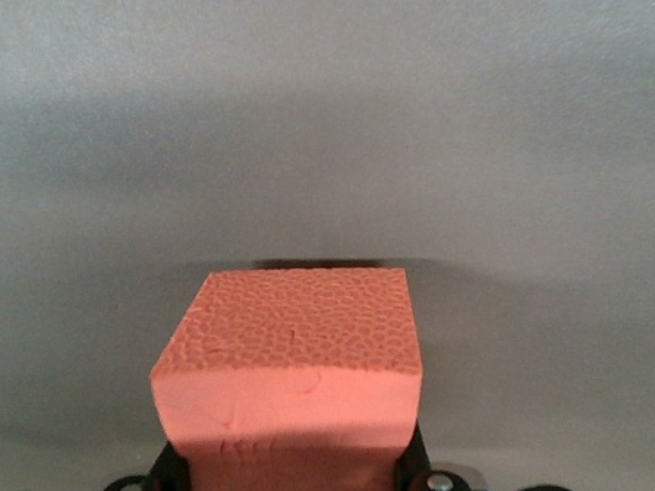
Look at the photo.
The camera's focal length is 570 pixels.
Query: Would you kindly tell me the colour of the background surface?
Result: Plain grey
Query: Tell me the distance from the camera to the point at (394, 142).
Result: 179 mm
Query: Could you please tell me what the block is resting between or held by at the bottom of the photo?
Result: The block is between the black parts of the gripper.
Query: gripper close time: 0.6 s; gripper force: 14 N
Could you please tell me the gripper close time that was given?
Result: The gripper close time is 0.6 s.
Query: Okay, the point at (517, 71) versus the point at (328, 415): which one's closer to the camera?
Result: The point at (328, 415)
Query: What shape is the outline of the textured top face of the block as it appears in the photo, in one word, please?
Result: Trapezoid
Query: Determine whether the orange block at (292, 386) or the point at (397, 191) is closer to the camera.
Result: The orange block at (292, 386)
